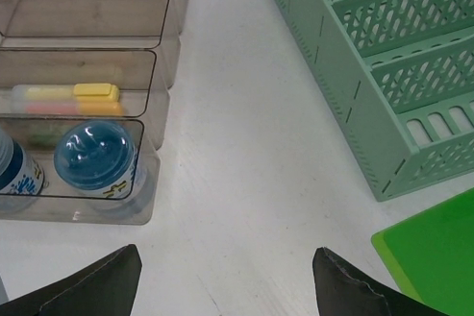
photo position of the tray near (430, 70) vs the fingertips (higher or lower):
higher
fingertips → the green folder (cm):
27
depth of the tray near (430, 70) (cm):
33
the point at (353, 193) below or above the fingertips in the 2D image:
above
